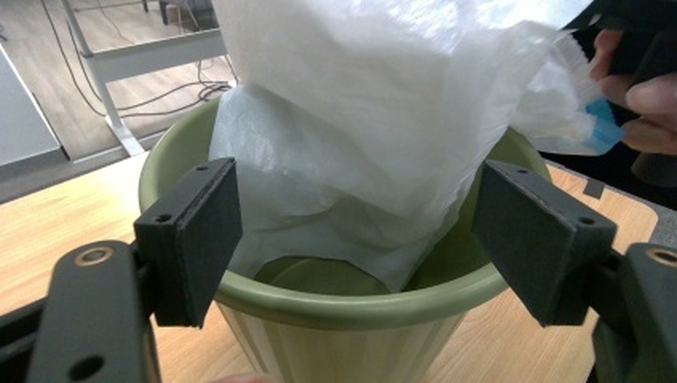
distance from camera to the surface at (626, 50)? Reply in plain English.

From the viewpoint of this photo, the surface at (626, 50) is 16.6 centimetres away.

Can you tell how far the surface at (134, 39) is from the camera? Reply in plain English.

In camera coordinates, the surface at (134, 39) has a depth of 294.3 centimetres.

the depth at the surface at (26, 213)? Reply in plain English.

From the viewpoint of this photo, the surface at (26, 213) is 43.6 centimetres away.

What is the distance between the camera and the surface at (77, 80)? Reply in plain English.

Measured from the camera, the surface at (77, 80) is 224.4 centimetres away.

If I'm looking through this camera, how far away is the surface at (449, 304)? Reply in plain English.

The camera sees the surface at (449, 304) at a depth of 12.5 centimetres.

